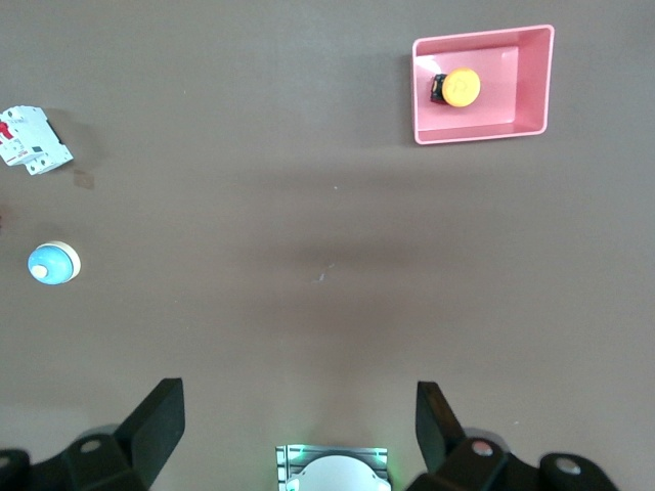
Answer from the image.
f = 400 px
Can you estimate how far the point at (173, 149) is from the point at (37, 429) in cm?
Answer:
59.8
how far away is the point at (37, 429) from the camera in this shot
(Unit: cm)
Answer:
72.0
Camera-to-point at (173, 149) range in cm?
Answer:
53.3
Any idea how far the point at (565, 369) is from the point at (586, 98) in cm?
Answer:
40.6
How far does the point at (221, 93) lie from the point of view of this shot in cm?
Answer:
50.6
